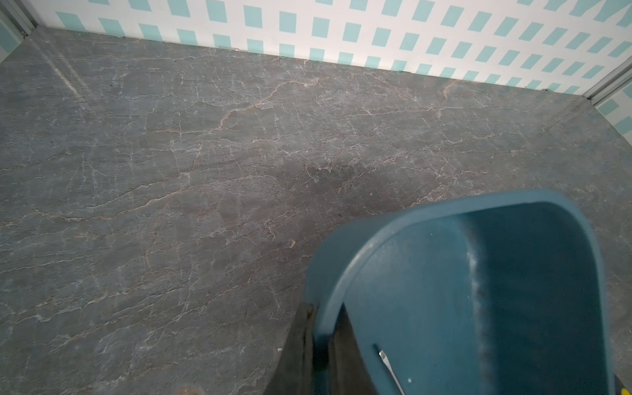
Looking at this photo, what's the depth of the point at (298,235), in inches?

It's 10 in away.

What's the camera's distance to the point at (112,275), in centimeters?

Its depth is about 20 cm.

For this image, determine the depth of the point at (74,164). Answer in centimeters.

Estimated at 25 cm.

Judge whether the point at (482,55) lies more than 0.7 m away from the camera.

no

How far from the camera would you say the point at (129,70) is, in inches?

It's roughly 13 in from the lens.

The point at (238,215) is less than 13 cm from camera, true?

no

